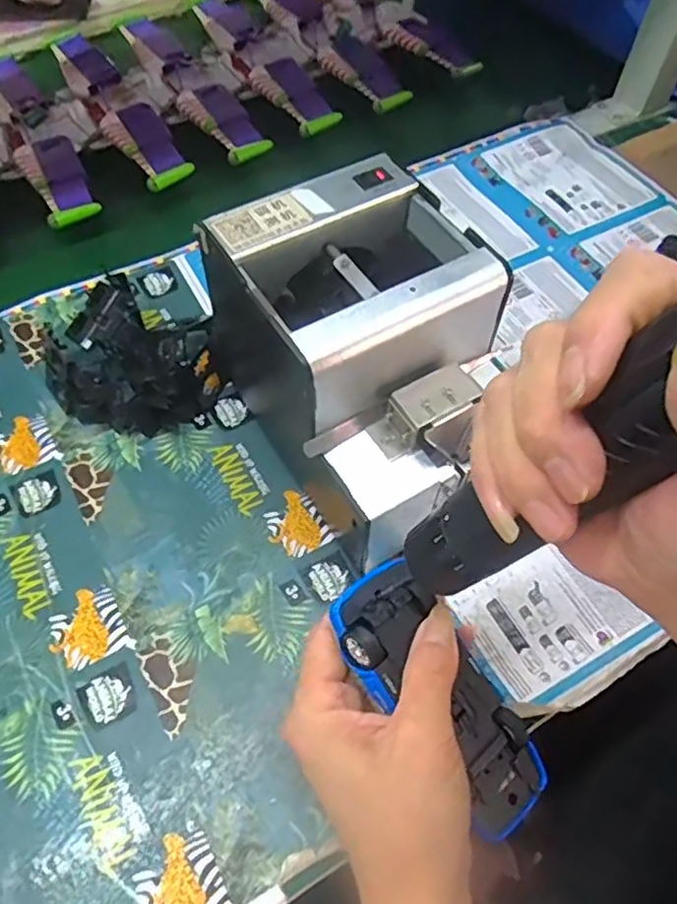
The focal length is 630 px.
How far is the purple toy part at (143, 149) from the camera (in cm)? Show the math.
Endpoints: (118, 110), (178, 182)
Physical size ≈ 8.6 cm
Size in pixels = √((178 − 118)² + (182 − 110)²) = 94 px
Distance = focal length × physical size / size in pixels = 630 × 8.6 / 94 = 57.6 cm
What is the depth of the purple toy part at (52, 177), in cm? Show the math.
Endpoints: (37, 141), (76, 223)
Physical size ≈ 8.1 cm
Size in pixels = √((76 − 37)² + (223 − 141)²) = 91 px
Distance = focal length × physical size / size in pixels = 630 × 8.1 / 91 = 56.1 cm
